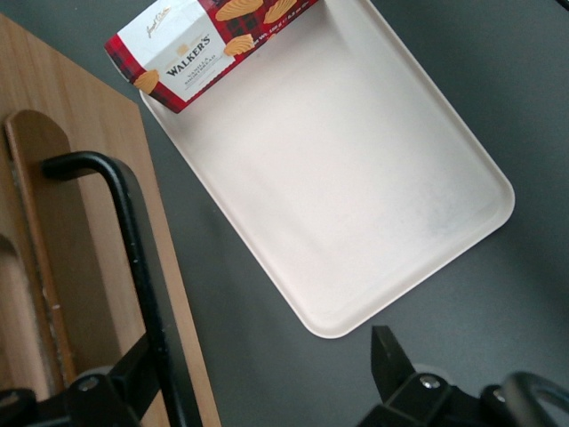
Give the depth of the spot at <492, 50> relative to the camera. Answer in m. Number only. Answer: 0.367
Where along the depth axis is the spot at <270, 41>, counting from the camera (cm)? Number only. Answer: 38.8
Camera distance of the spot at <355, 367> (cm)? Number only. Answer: 38.7
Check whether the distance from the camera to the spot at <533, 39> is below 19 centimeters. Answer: no
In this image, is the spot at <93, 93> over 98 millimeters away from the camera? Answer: yes
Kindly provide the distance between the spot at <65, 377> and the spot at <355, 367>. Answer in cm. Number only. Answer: 32.9
